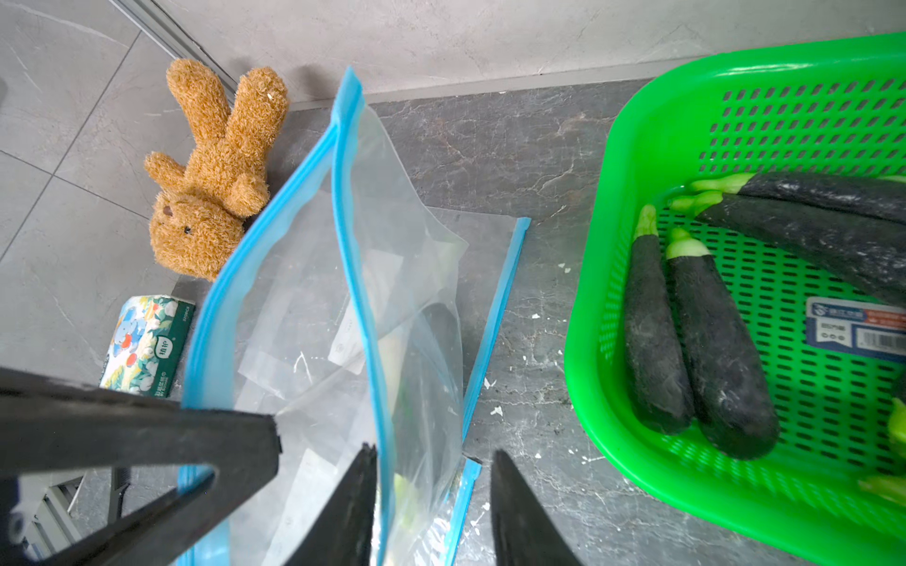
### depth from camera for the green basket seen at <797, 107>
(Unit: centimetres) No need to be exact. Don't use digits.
twenty-one centimetres

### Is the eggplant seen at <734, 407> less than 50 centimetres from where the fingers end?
yes

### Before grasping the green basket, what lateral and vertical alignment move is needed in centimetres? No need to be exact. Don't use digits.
right by twenty-four centimetres, up by nine centimetres

